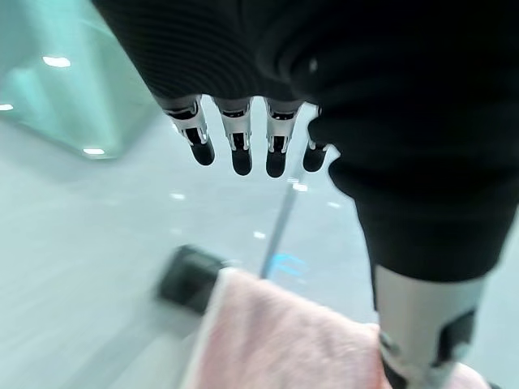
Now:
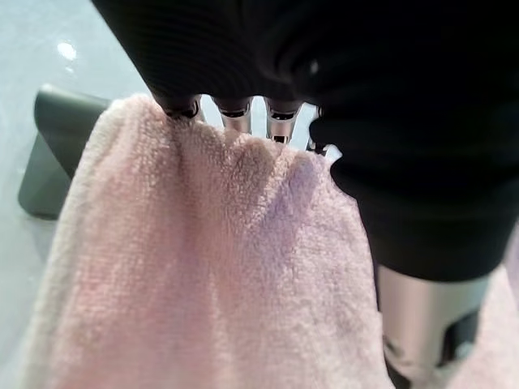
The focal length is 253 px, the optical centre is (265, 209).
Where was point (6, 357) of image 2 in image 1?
[116, 361]
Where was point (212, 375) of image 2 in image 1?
out of view
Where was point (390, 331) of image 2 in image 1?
on the gripper
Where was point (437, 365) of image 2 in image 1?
on the gripper
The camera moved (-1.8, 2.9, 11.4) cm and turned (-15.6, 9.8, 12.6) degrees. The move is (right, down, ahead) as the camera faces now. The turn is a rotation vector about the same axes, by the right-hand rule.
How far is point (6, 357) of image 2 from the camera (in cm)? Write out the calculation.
Same point in image 1: (116, 361)
Lens distortion: small
With the camera's turn undone = (116, 361) rotated by (15.6, -9.8, -12.6) degrees = (107, 320)
Parallax in x = 107 - 6 = 101 px
Pixels from centre = 107 - 265 = -158 px
Depth = (focal length * move right - pixels from centre * move ahead) / parallax = (253 * (-1.8) - (-158) * 11.4) / 101 = (-455.4 - (-1801.2)) / 101 = 1345.8 / 101 = 13.3 cm
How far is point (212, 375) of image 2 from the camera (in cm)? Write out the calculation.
Same point in image 1: out of view, so can't triangulate
Depth by eye ≈ 13.5 cm
